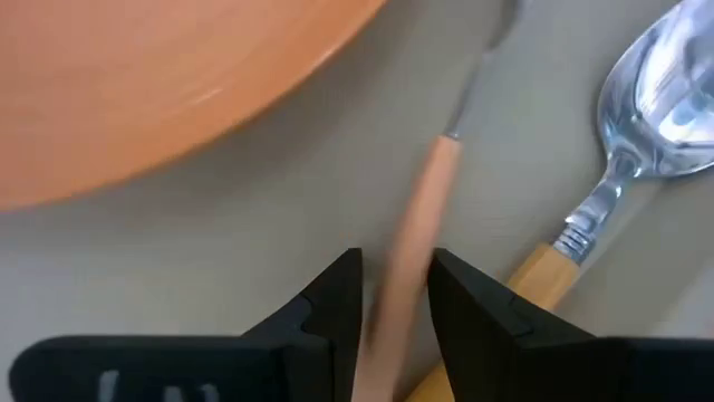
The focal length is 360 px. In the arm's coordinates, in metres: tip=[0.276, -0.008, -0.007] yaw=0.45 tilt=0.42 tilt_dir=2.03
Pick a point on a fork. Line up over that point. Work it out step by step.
Fork: pixel (430, 191)
Going straight down, the gripper lands at: (394, 266)
Gap right in the image ~ 0.010 m
Gap up in the image ~ 0.022 m
Image right, in the arm's axes = (cos(yaw), sin(yaw)) = (cos(0.45), sin(0.45)) = (0.900, 0.435)
Image up, in the arm's axes = (-sin(yaw), cos(yaw)) = (-0.435, 0.900)
Move = gap right * image right + gap up * image up = 0.010 * (0.900, 0.435) + 0.022 * (-0.435, 0.900) = (-0.001, 0.024) m
Target = tip + move = (0.276, -0.008) + (-0.001, 0.024) = (0.275, 0.016) m
Length of the move = sqrt((-0.001)**2 + 0.024**2) = 0.024 m
Lined up before the move (within 0.02 m)? 0.024 >= 0.02, so no
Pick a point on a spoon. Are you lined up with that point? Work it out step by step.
Spoon: pixel (658, 91)
Going straight down, the gripper lands at: (394, 266)
Gap right in the image ~ 0.078 m
Gap up in the image ~ 0.052 m
Image right, in the arm's axes = (cos(yaw), sin(yaw)) = (cos(0.45), sin(0.45)) = (0.900, 0.435)
Image up, in the arm's axes = (-sin(yaw), cos(yaw)) = (-0.435, 0.900)
Move = gap right * image right + gap up * image up = 0.078 * (0.900, 0.435) + 0.052 * (-0.435, 0.900) = (0.048, 0.081) m
Target = tip + move = (0.276, -0.008) + (0.048, 0.081) = (0.324, 0.073) m
Length of the move = sqrt(0.048**2 + 0.081**2) = 0.094 m
Lined up (within 0.02 m)? 0.094 >= 0.02, so no
